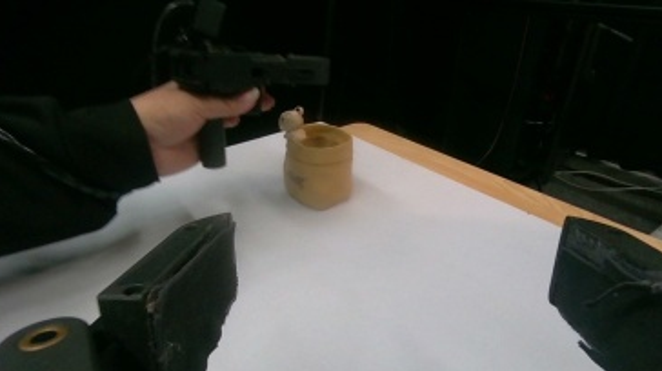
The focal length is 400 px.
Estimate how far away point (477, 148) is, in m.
1.598
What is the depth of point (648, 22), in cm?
89.8
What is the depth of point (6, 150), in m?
0.283
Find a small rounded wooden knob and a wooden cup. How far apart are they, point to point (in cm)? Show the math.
Small rounded wooden knob: pixel (291, 119), depth ≈ 42.9 cm
Wooden cup: pixel (317, 164), depth ≈ 42.3 cm
Difference in the image plane ≈ 5.8 cm
Depth difference = 42.9 - 42.3 = 0.6 cm
Distance = sqrt(difference in the image plane^2 + depth difference^2) = sqrt(5.8^2 + 0.6^2) = 5.8 cm
